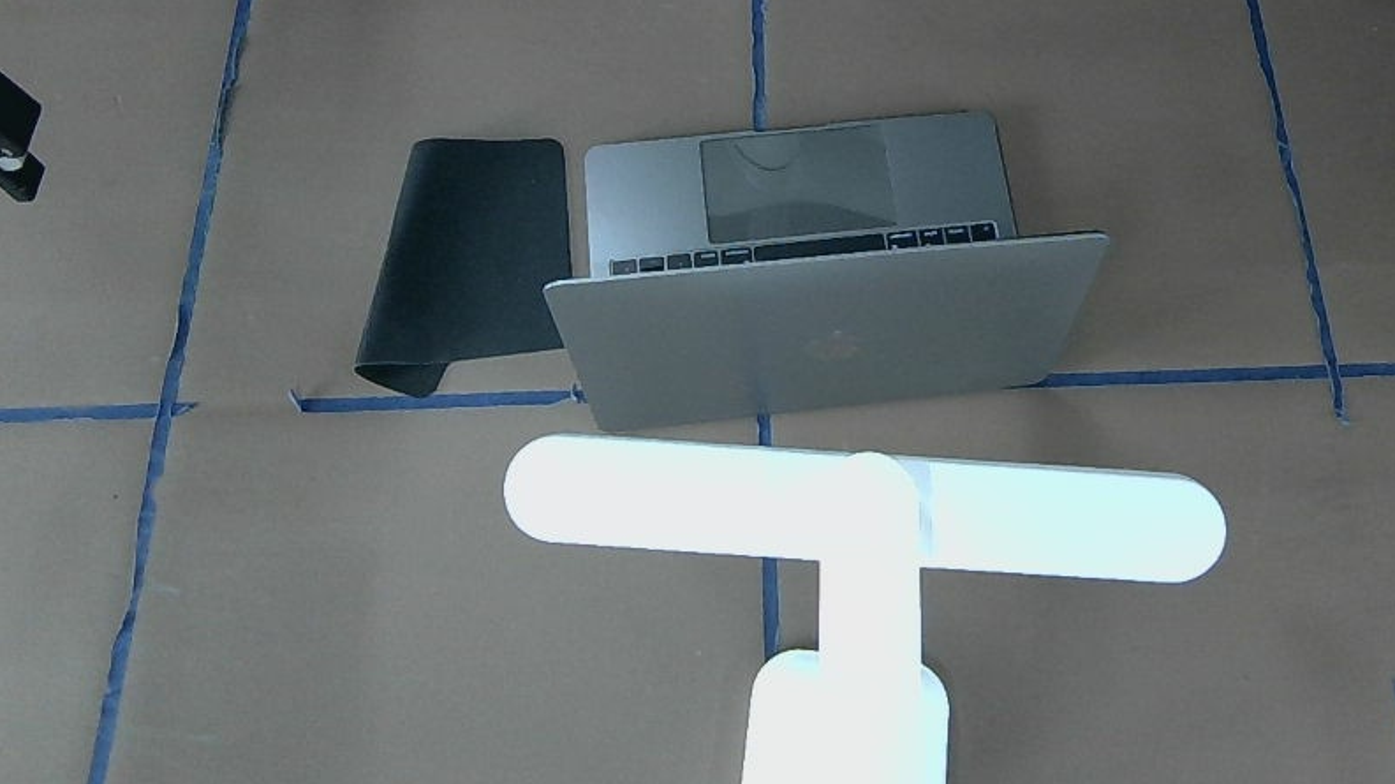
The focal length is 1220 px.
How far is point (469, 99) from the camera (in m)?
0.92
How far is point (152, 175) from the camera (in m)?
0.88
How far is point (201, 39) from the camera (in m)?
0.93
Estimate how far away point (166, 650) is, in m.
0.75
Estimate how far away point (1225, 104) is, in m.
0.95
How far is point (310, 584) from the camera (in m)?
0.77
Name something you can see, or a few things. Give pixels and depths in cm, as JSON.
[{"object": "grey laptop", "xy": [811, 273], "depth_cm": 65.3}]
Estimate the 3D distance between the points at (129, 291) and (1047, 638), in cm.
66.8
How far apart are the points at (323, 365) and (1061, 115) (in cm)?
56.2
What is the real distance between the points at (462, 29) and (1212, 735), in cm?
73.1
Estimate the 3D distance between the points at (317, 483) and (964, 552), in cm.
51.7
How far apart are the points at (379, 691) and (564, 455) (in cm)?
38.9
